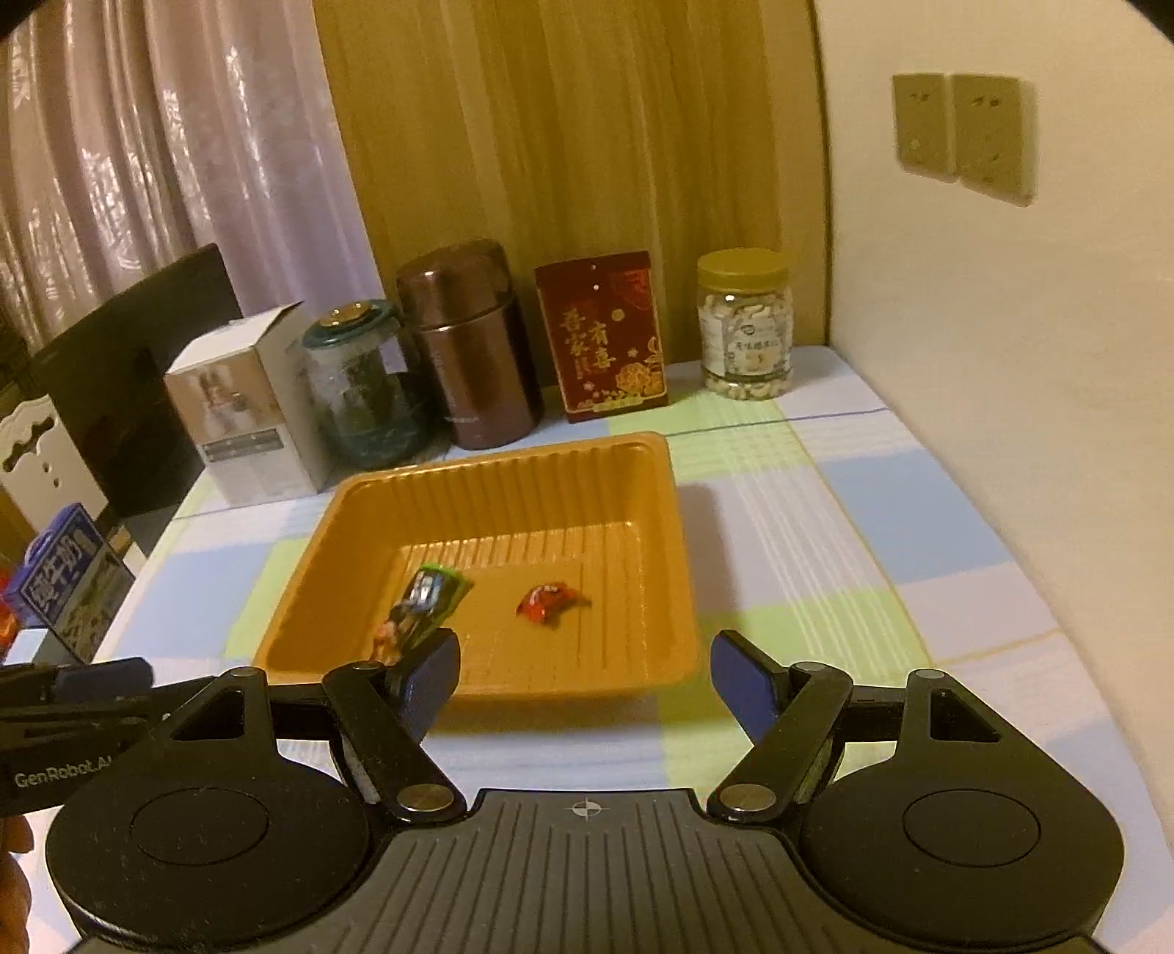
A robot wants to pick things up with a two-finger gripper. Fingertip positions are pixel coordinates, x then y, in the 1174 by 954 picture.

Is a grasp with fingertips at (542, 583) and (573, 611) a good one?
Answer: Yes

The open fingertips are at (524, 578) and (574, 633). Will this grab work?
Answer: Yes

